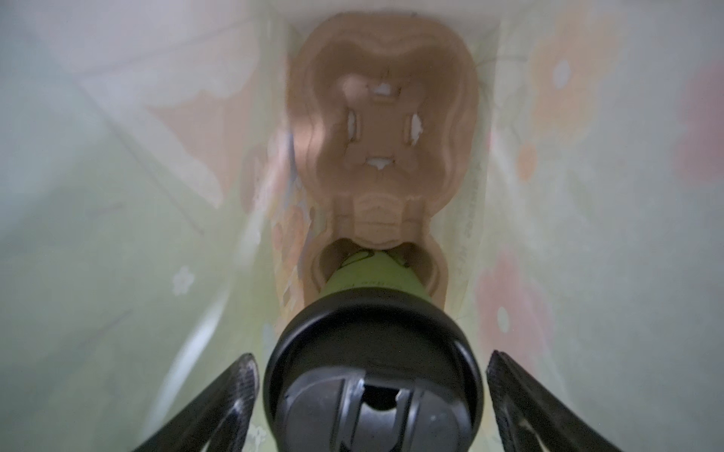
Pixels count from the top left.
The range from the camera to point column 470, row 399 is 0.088 m.
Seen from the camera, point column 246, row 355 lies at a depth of 0.082 m.
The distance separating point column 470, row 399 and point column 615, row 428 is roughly 0.336 m.
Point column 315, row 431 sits 0.075 m from the camera.
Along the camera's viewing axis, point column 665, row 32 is 0.177 m out.
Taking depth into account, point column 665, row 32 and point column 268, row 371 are 0.308 m apart.
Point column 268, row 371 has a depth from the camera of 0.085 m.
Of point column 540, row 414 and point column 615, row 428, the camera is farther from point column 615, row 428.
